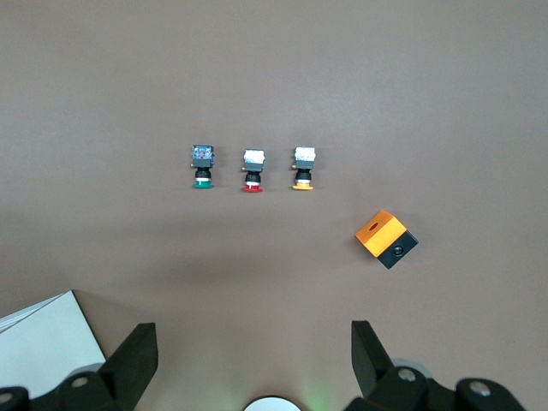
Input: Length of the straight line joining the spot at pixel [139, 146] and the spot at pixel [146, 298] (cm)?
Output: Close to 30cm.
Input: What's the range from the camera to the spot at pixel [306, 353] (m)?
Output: Around 0.69m.
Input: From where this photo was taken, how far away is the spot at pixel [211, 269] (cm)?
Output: The camera is 66cm from the spot at pixel [211, 269].
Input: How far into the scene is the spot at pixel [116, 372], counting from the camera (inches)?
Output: Estimated at 4in.
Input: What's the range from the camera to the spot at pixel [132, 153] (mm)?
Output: About 628mm from the camera.
